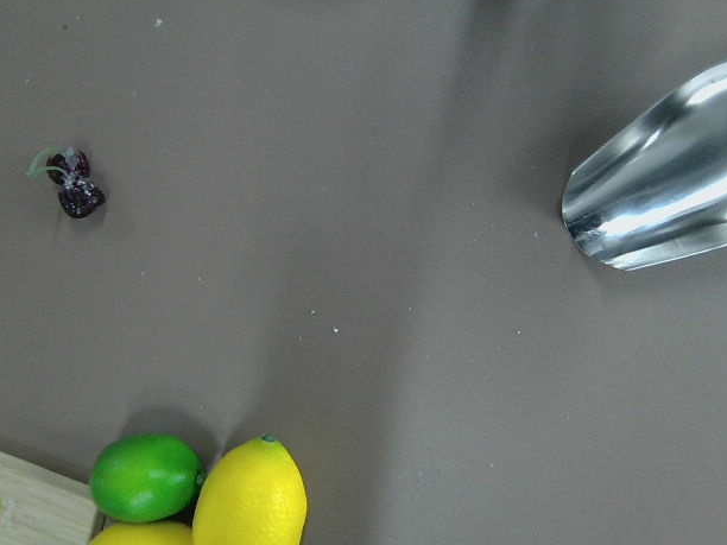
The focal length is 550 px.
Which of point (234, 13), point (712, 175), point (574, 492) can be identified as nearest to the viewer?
point (712, 175)

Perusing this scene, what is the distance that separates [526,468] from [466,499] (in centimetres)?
4.4

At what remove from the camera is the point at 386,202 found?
362 millimetres

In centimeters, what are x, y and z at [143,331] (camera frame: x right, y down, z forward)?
(-15.4, 4.2, 38.4)

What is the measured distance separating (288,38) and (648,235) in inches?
10.40

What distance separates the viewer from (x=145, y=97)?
15.08 inches

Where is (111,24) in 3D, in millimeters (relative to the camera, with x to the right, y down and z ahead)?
(-179, -176, 386)

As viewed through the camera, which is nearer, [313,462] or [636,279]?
[636,279]

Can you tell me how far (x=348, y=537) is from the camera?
1.204 feet

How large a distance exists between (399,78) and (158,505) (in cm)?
31.0

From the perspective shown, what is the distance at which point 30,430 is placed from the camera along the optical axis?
39.5cm

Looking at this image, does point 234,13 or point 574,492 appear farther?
point 234,13

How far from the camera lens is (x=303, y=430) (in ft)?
1.21

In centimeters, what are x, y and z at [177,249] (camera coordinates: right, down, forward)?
(-12.9, -1.6, 38.0)

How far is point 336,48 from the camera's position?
366 millimetres

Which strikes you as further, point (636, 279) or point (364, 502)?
point (364, 502)

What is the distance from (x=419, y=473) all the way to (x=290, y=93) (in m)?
0.27

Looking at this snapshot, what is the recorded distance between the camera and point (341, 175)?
14.40 inches

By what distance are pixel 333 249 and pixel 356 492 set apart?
0.16 m

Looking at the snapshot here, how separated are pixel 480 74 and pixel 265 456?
276 mm

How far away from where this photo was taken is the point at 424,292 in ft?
1.18

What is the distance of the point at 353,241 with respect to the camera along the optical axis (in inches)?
14.37

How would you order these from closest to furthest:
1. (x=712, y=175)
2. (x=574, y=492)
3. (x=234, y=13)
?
(x=712, y=175) → (x=574, y=492) → (x=234, y=13)
